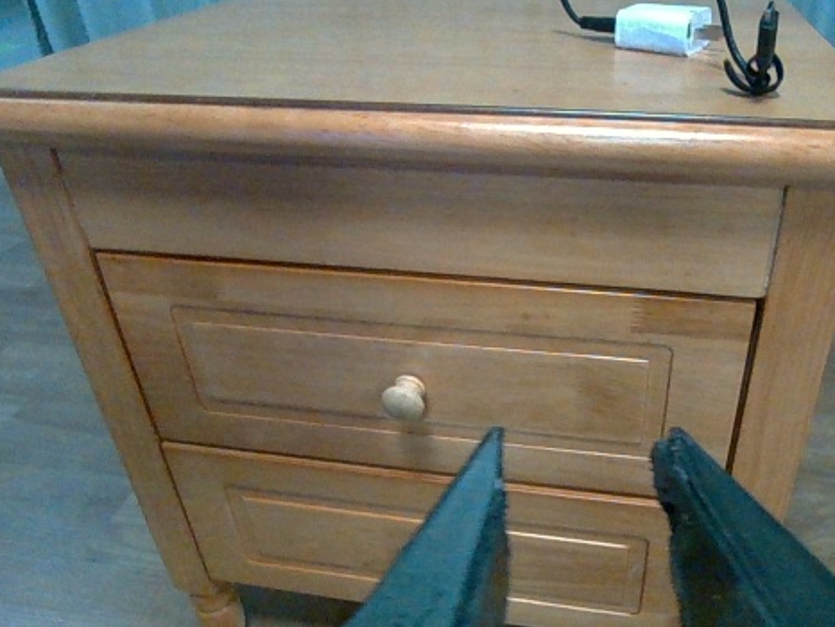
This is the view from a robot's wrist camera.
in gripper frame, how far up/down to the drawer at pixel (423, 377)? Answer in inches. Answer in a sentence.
For the arm to point straight at the drawer at pixel (423, 377), its up/down shift in the gripper's frame is 7.2 in down.

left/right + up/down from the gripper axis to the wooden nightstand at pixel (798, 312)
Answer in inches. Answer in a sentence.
Aligning the claw with the wooden nightstand at pixel (798, 312) in gripper coordinates takes 5.2 in to the right and 4.6 in down.

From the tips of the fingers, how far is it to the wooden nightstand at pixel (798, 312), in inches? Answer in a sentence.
Measured at the fingertips, my distance to the wooden nightstand at pixel (798, 312) is 11.1 in.

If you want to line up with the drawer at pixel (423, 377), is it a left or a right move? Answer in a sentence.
To line up with the drawer at pixel (423, 377), the gripper must shift left.

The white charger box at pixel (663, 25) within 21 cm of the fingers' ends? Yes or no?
no

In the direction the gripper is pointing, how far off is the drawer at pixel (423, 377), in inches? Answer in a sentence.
Depth-wise, along the approach, the drawer at pixel (423, 377) lies in front of the fingers by 10.0 in.

